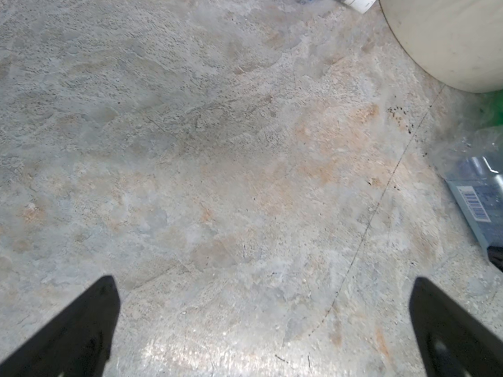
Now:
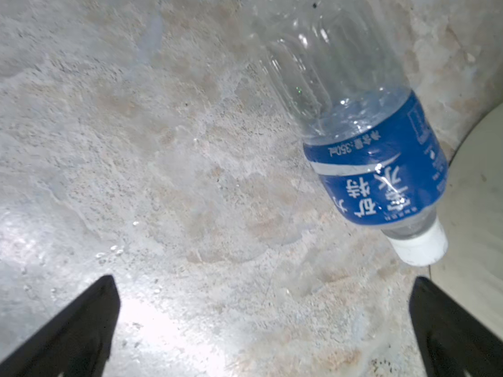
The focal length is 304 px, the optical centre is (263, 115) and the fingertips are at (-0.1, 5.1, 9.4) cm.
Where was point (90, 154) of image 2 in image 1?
[149, 25]
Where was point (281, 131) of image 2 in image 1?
out of view
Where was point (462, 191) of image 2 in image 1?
out of view
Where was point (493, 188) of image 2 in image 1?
out of view
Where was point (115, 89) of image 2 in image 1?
out of view
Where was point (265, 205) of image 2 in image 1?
[268, 26]
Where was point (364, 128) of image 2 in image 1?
out of view
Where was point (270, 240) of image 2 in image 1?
[281, 47]
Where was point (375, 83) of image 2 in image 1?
out of view
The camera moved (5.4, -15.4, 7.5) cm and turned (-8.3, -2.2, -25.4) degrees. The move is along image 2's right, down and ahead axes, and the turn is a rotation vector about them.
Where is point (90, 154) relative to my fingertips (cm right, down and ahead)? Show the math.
Match in image 1: (149, 25)
Lens distortion: small
With the camera's turn undone = (149, 25) rotated by (8.3, 2.2, 25.4) degrees = (217, -64)
Shift in y = -64 - 154 = -218 px
Pixels from centre = -64 - 115 = -179 px
Depth = (focal length * move down - pixels from centre * move ahead) / shift = (304 * (-15.4) - (-179) * 7.5) / (-218) = (-4681.6 - (-1342.5)) / (-218) = -3339.1 / (-218) = 15.3 cm
Right of the camera ≈ -8.7 cm
Down from the camera ≈ 1.8 cm
From the fingertips = (right, down, depth) - fingertips = (-8.7, 1.8, 15.3) - (-0.1, 5.1, 9.4) = (-8.6, -3.3, 5.9) cm
Would closing now pinch that exact spot? no
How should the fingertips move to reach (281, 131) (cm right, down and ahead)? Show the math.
Match in image 1: out of view, so can't triangulate
Estimated depth ≈ 18.8 cm
Right of the camera = (x - centre x) * depth / focal length = (281 - 263) * 18.8 / 304 = 1.1 cm
Down from the camera = (y - centre y) * depth / focal length = (131 - 115) * 18.8 / 304 = 1.0 cm
From the fingertips = (right, down, depth) - fingertips = (1.1, 1.0, 18.8) - (-0.1, 5.1, 9.4) = (1.2, -4.1, 9.4) cm
Would closing now pinch that exact spot? no
